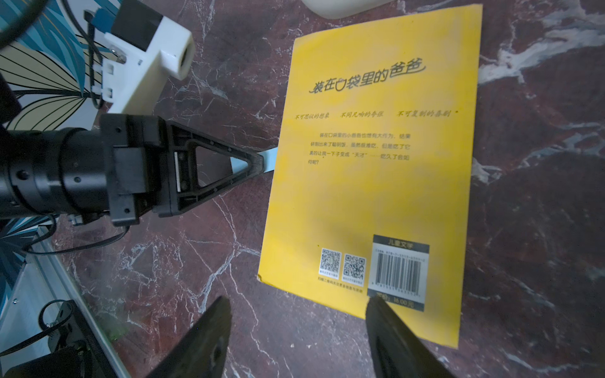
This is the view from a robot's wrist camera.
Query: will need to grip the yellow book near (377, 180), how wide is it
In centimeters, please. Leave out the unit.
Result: 14.1
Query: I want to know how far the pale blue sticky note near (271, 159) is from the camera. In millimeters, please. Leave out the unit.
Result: 206
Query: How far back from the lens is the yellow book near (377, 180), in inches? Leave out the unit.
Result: 6.0
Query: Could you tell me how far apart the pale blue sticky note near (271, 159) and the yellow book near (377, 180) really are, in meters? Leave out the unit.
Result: 0.100
